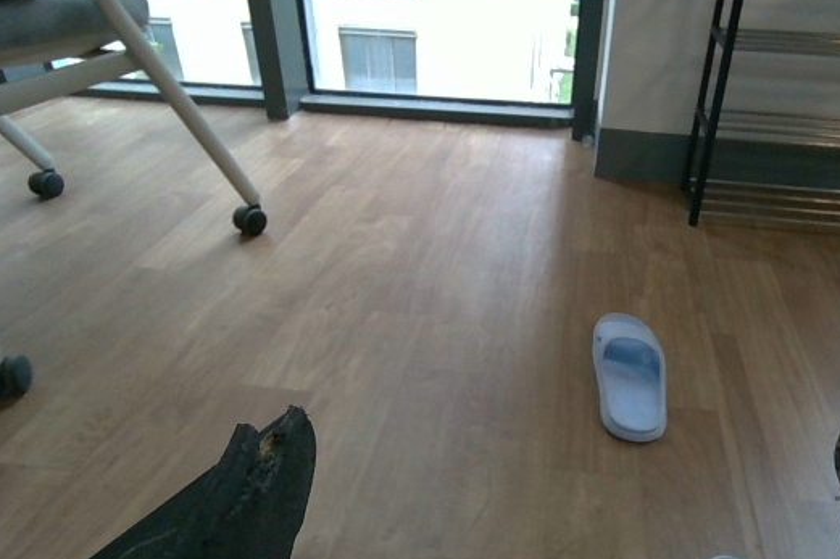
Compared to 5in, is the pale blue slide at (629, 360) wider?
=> no
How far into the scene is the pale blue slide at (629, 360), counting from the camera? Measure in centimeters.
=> roughly 88.4cm
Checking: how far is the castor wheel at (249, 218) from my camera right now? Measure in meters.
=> roughly 1.212m
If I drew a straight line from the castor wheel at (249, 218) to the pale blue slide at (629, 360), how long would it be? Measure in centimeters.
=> roughly 77.1cm
